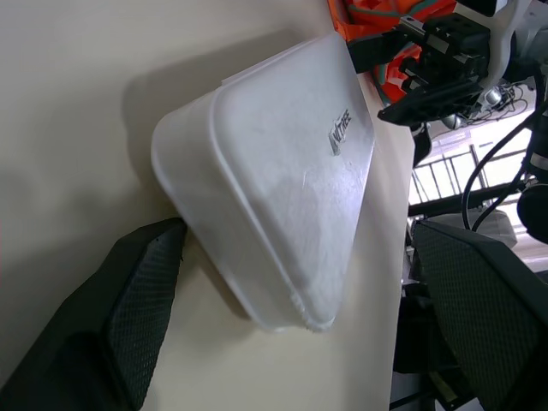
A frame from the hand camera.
Which of these two is further from the camera: point (x=467, y=37), point (x=200, y=61)?
[A] point (x=200, y=61)
[B] point (x=467, y=37)
Answer:
B
Of point (x=539, y=107) and point (x=445, y=86), is the latter farther from the camera?
[A] No
[B] Yes
Answer:
A
Please report the distance between the lens and point (x=233, y=135).
[A] 2.3 centimetres
[B] 4.3 centimetres
[C] 8.0 centimetres
Answer:
C
State how much farther from the camera point (x=467, y=112) is than point (x=288, y=80).
[A] 17.0 centimetres
[B] 8.5 centimetres
[C] 12.0 centimetres
[D] 6.0 centimetres
Answer:
C
